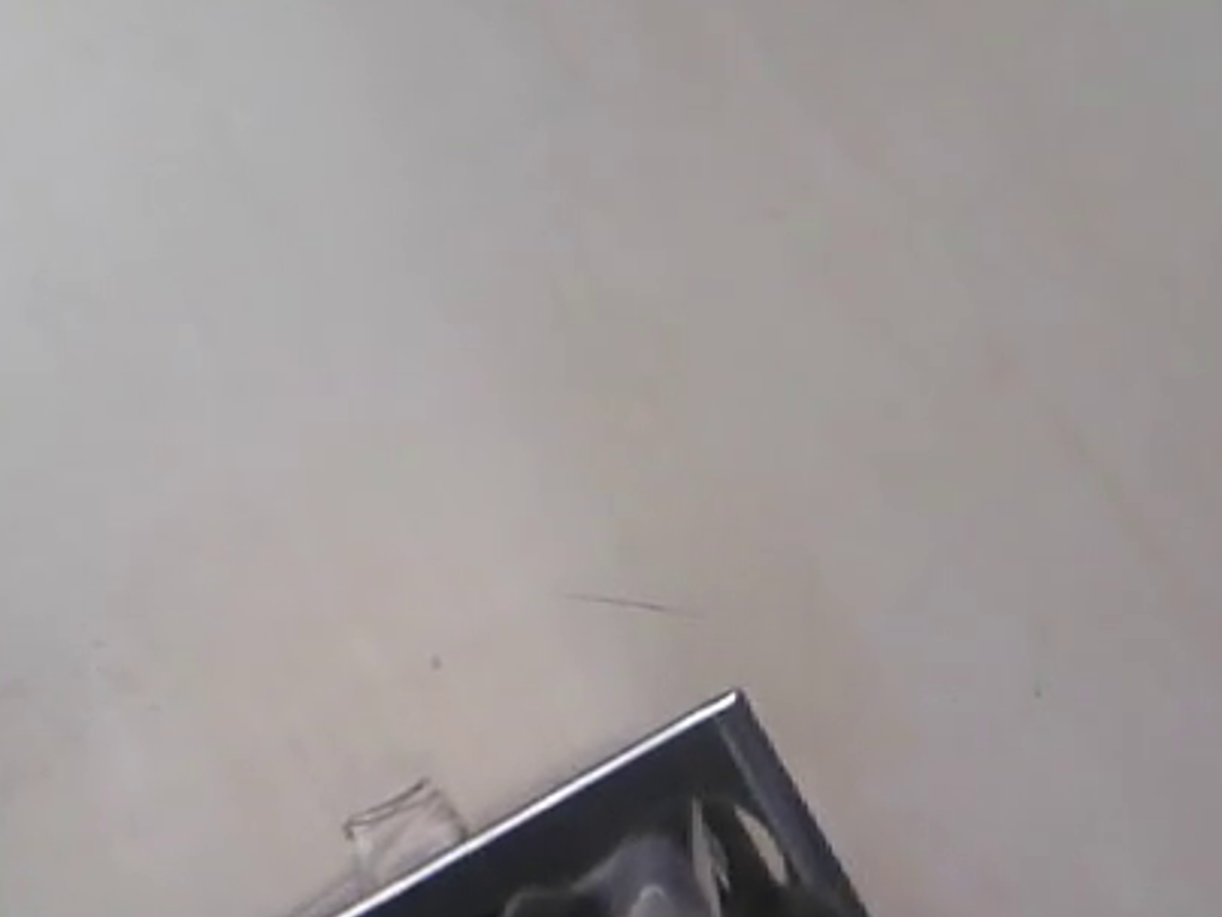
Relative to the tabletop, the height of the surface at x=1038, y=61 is 0.0 cm.
